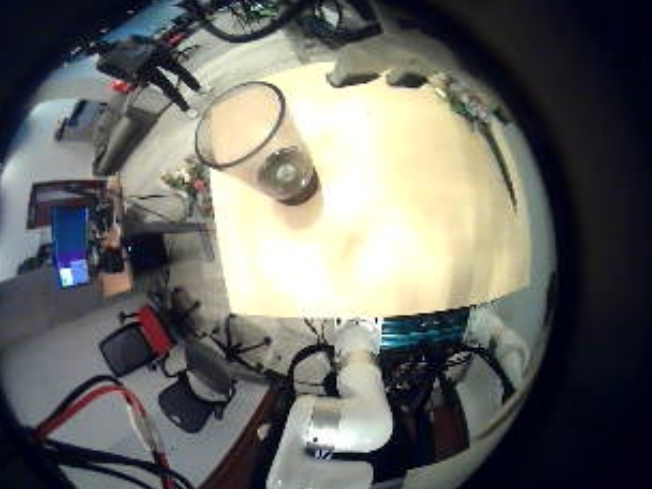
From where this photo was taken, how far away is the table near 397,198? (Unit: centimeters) 37.4 centimeters.
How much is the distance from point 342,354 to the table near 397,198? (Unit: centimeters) 38.9 centimeters.
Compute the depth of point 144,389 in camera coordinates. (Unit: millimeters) 411 millimeters.
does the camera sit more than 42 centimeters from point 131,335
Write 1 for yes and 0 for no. 1
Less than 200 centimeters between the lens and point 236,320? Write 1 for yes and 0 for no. 1
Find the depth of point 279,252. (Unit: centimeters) 39.6 centimeters.
